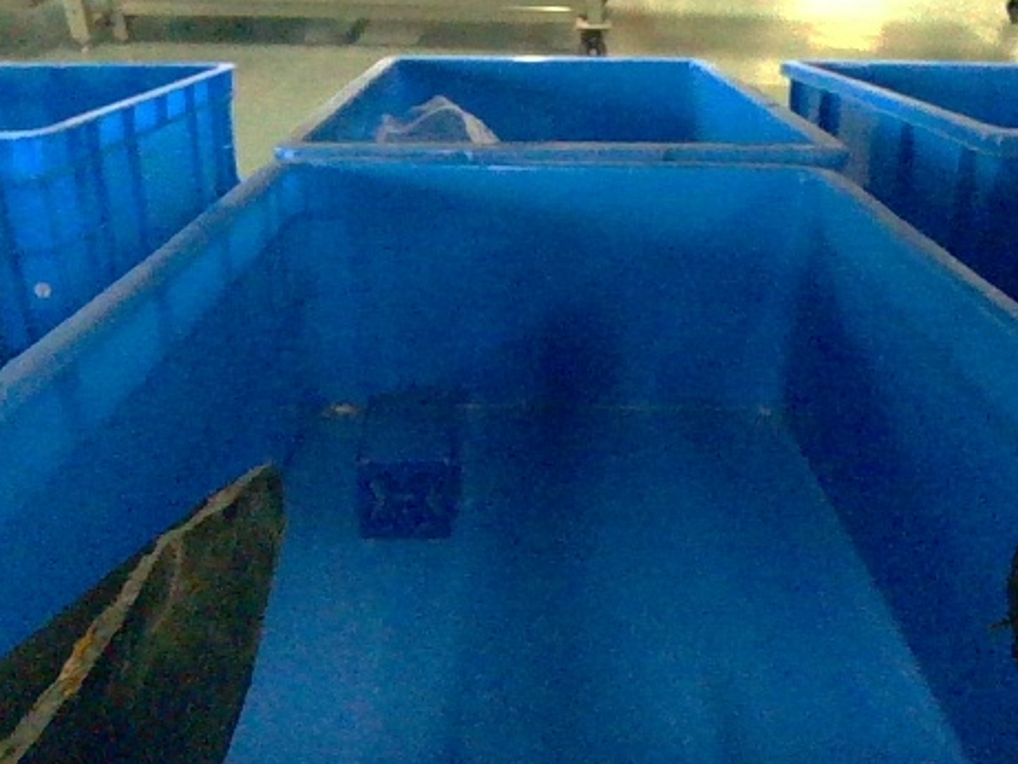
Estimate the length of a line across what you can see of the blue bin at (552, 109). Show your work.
True size ≈ 34.2 cm
Opposite edges: (324, 107), (789, 113)
Size in the image = √((789 − 324)² + (113 − 107)²) = 465 px
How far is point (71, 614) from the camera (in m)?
0.075
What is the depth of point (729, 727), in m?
0.350
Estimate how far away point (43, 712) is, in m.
0.065
